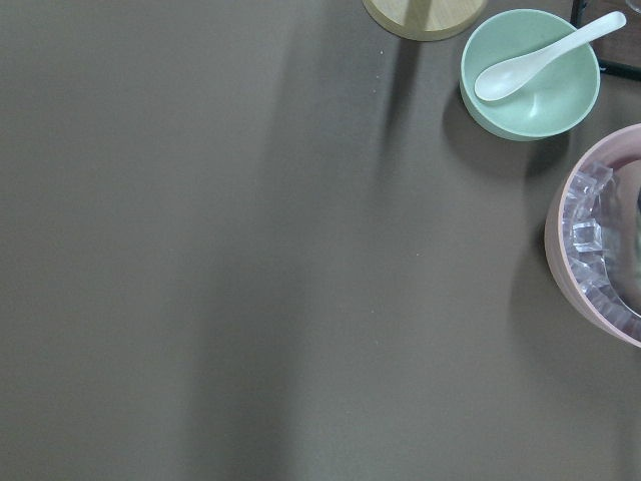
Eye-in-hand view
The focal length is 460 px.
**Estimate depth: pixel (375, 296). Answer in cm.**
47.0 cm

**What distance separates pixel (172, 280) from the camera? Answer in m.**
0.474 m

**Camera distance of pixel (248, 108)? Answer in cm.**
50.6 cm

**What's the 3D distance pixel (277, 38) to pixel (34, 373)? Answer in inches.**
17.1 in

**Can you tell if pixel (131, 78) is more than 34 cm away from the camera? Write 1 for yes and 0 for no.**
1

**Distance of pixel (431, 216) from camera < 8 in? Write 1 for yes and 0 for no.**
0

